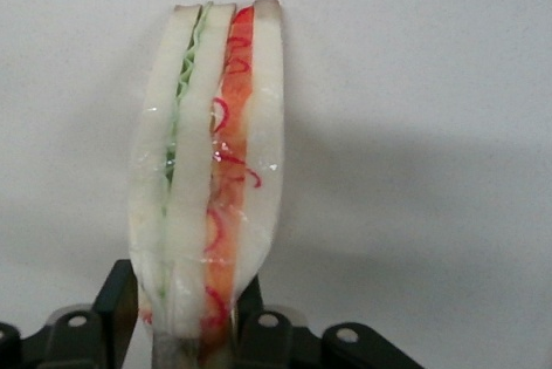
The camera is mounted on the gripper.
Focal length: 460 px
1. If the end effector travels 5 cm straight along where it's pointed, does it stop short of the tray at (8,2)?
Yes.
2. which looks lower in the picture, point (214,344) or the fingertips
Point (214,344).
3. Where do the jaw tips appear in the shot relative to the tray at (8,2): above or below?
Below.
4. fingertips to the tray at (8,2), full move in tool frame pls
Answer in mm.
Left by 86 mm, up by 106 mm and forward by 65 mm.
